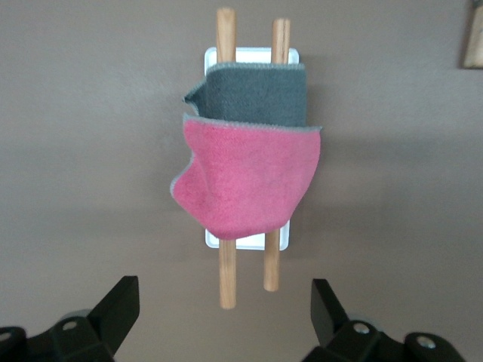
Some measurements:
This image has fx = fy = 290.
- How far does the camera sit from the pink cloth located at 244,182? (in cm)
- Close to 23.2 centimetres.
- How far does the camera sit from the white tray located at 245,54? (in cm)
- Close to 33.1 centimetres.
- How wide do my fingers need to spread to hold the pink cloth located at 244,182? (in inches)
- Around 4.7 inches, I'd say.
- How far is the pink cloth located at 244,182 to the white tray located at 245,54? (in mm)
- Around 177 millimetres, point to point.
